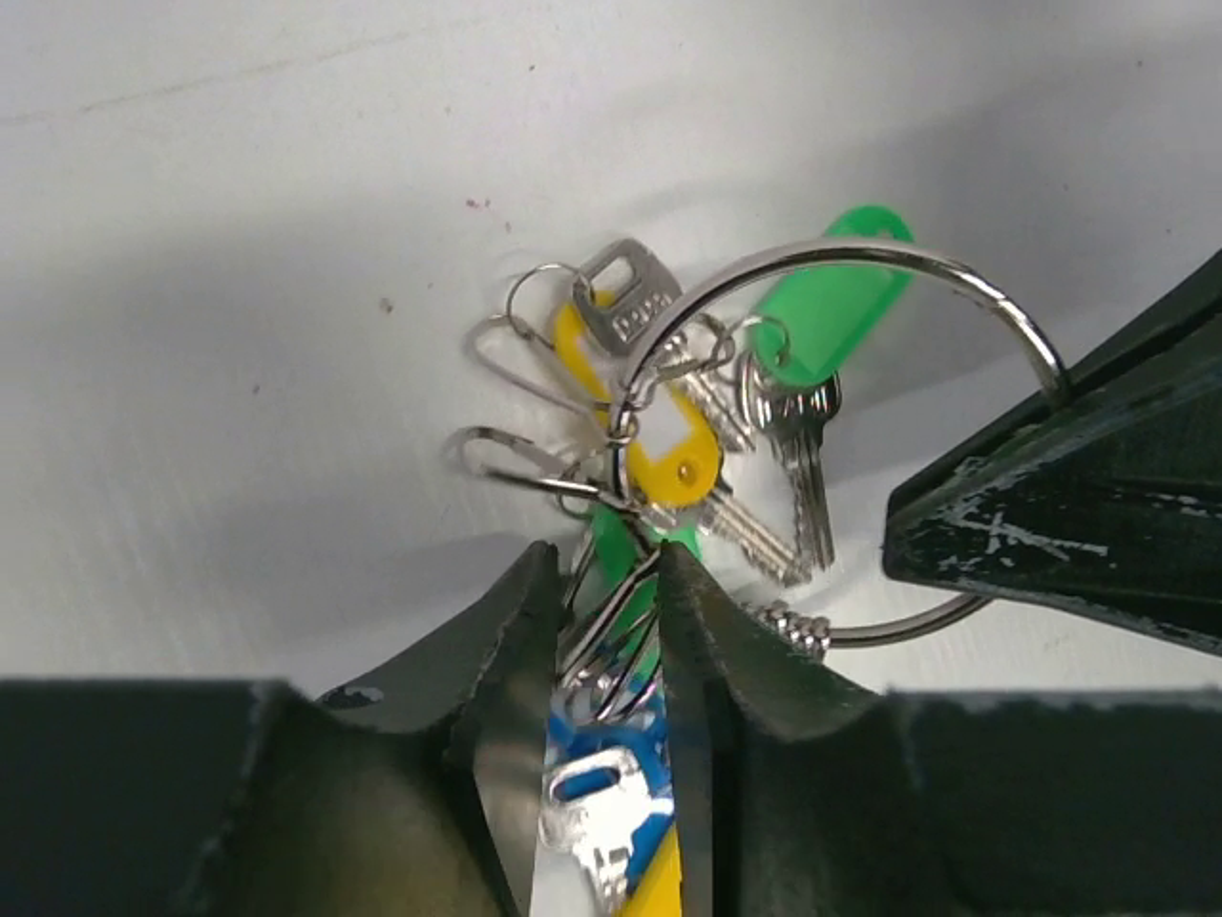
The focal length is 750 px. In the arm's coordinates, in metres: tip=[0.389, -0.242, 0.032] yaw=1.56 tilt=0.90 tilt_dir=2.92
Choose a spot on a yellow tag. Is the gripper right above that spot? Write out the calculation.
Yellow tag: pixel (676, 449)
Going straight down, the gripper lands at: (602, 551)
Error right in the image: about 0.015 m
Error up in the image: about 0.021 m
Image right, in the arm's axes = (cos(yaw), sin(yaw)) = (cos(1.56), sin(1.56)) = (0.011, 1.000)
Image up, in the arm's axes = (-sin(yaw), cos(yaw)) = (-1.000, 0.011)
Move = error right * image right + error up * image up = 0.015 * (0.011, 1.000) + 0.021 * (-1.000, 0.011) = (-0.021, 0.015) m
New position = tip + move = (0.389, -0.242) + (-0.021, 0.015) = (0.368, -0.227) m
Distance to move = sqrt((-0.021)^2 + 0.015^2) = 0.026 m
Lined up (within 0.02 m)? 0.026 >= 0.02, so no
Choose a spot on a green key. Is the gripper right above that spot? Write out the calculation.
Green key: pixel (829, 304)
Going straight down, the gripper lands at: (602, 551)
Error right in the image: about 0.051 m
Error up in the image: about 0.054 m
Image right, in the arm's axes = (cos(yaw), sin(yaw)) = (cos(1.56), sin(1.56)) = (0.011, 1.000)
Image up, in the arm's axes = (-sin(yaw), cos(yaw)) = (-1.000, 0.011)
Move = error right * image right + error up * image up = 0.051 * (0.011, 1.000) + 0.054 * (-1.000, 0.011) = (-0.053, 0.052) m
New position = tip + move = (0.389, -0.242) + (-0.053, 0.052) = (0.336, -0.190) m
Distance to move = sqrt((-0.053)^2 + 0.052^2) = 0.074 m
Lined up (within 0.02 m)? 0.074 >= 0.02, so no
